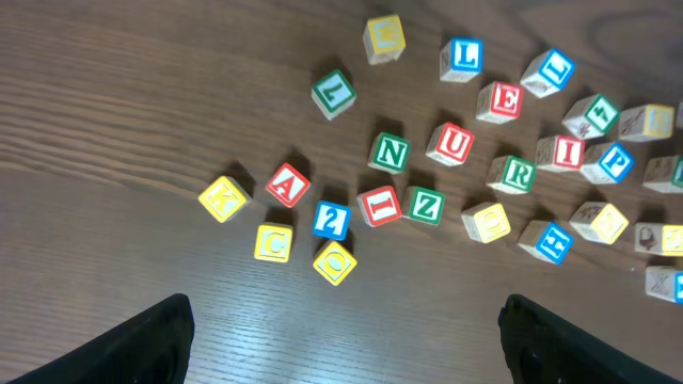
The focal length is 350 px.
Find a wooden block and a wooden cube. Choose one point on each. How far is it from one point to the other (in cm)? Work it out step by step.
Wooden block: at (224, 197), depth ≈ 29.9 cm
Wooden cube: at (382, 36), depth ≈ 31.3 cm
Offset across the image ≈ 20.1 cm
Depth offset = 31.3 − 29.9 = 1.4 cm
Straight-line distance = √(offset across the image² + depth offset²) = √(20.1² + 1.4²) = 20.1 cm
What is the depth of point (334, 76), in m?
0.309
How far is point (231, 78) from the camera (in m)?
0.330
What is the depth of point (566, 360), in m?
0.065
